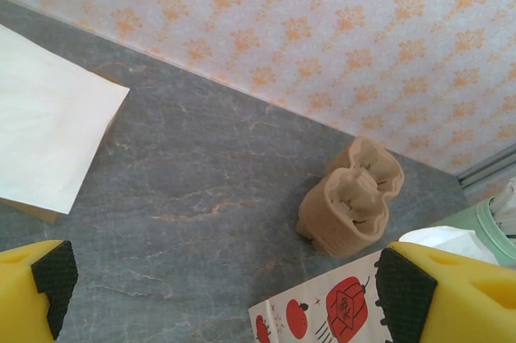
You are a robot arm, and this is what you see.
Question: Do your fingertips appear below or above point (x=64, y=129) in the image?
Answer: Below

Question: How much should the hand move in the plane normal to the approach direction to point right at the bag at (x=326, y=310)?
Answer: 95mm right, 230mm down

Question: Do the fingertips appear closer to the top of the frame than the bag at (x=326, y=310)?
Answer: Yes

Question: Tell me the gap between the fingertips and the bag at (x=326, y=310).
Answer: Roughly 294mm

